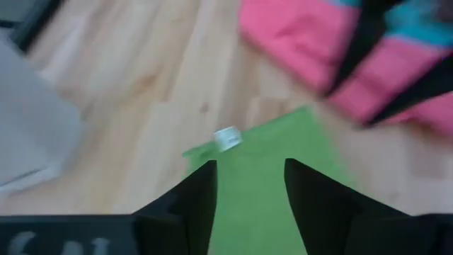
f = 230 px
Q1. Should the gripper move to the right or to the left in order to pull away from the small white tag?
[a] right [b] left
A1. a

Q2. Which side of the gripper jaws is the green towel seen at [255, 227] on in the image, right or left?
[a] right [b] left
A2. a

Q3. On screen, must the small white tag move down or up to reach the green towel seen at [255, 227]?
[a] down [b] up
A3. a

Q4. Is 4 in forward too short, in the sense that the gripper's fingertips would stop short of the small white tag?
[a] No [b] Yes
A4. b

